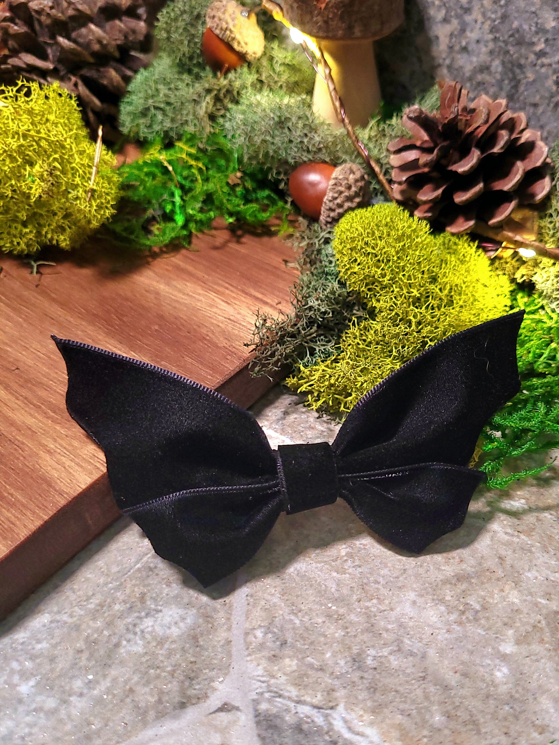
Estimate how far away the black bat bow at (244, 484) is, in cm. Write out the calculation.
Edge pixels: (67, 411), (518, 381)
Actual size ≈ 10.9 cm
Apparent size = √((518 - 67)² + (411 - 381)²) = 452 px
Focal length ≈ 610 px
Depth = focal length · actual size / apparent size = 610 · 10.9 / 452 = 14.7 cm
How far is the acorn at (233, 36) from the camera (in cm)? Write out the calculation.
Edge pixels: (224, 0), (224, 73)
Actual size ≈ 2.9 cm
Apparent size = 73 - 0 = 73 px
Depth = focal length · actual size / apparent size = 610 · 2.9 / 73 = 24.2 cm
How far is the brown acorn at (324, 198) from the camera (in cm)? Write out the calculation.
Edge pixels: (290, 193), (370, 193)
Actual size ≈ 2.7 cm
Apparent size = 370 - 290 = 80 px
Depth = focal length · actual size / apparent size = 610 · 2.7 / 80 = 20.6 cm
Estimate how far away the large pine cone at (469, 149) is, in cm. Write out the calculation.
Edge pixels: (389, 161), (550, 161)
Actual size ≈ 5.3 cm
Apparent size = 550 - 389 = 161 px
Depth = focal length · actual size / apparent size = 610 · 5.3 / 161 = 20.1 cm
